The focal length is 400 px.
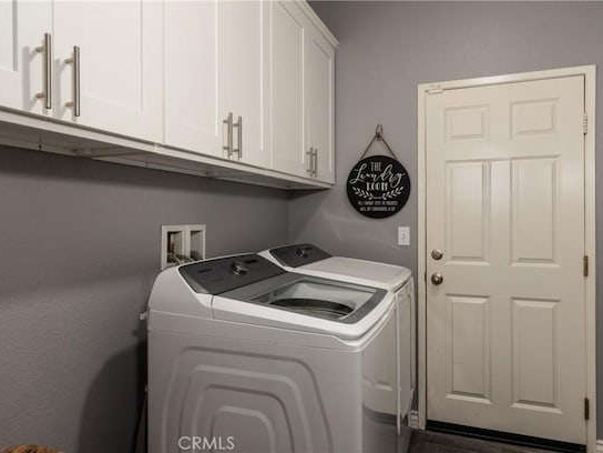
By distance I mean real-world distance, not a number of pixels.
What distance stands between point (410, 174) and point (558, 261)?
92cm

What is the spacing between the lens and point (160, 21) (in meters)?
1.13

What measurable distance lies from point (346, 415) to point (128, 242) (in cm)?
96

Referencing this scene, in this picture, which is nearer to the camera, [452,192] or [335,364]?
[335,364]

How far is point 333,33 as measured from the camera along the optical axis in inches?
101

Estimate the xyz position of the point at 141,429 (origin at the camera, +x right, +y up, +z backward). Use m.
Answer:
(-0.57, -0.72, -1.46)

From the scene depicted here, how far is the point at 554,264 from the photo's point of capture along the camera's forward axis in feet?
6.74

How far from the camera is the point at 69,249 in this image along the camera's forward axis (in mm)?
1247

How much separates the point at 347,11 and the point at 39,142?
6.74ft

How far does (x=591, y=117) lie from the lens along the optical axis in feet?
6.47

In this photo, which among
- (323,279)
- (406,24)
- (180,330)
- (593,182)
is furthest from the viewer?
(406,24)

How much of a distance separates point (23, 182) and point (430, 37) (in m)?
2.17

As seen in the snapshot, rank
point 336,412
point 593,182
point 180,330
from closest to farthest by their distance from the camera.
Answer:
point 336,412
point 180,330
point 593,182

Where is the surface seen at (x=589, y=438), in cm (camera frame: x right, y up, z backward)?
(149, -110, -199)

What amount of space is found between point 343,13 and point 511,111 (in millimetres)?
1210

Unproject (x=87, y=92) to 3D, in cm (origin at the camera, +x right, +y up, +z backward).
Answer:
(-49, 30, -93)

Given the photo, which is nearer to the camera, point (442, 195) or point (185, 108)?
point (185, 108)

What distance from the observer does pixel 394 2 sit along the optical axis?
94.1 inches

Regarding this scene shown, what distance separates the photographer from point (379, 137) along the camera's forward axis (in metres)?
2.43

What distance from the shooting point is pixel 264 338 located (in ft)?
3.65

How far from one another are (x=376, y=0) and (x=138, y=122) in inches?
77.8

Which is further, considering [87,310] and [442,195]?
[442,195]

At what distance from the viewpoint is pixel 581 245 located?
2.00 meters
